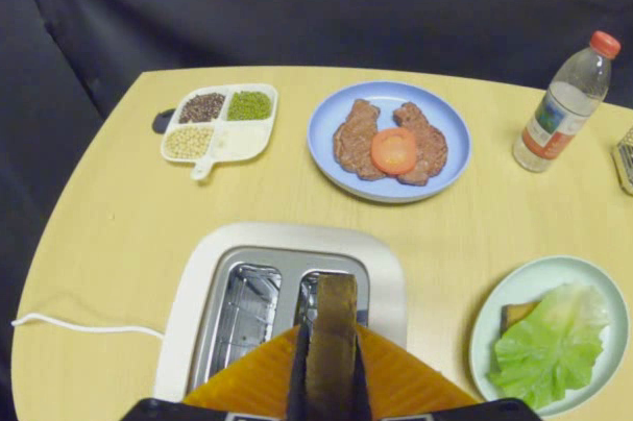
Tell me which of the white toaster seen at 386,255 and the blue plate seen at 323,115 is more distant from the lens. blue plate
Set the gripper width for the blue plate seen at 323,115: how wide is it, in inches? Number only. 8.3
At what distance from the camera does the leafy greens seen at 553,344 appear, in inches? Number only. 9.2
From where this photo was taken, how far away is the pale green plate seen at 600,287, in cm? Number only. 27.2
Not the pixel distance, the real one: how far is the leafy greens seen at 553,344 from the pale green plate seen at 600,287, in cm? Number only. 10.9
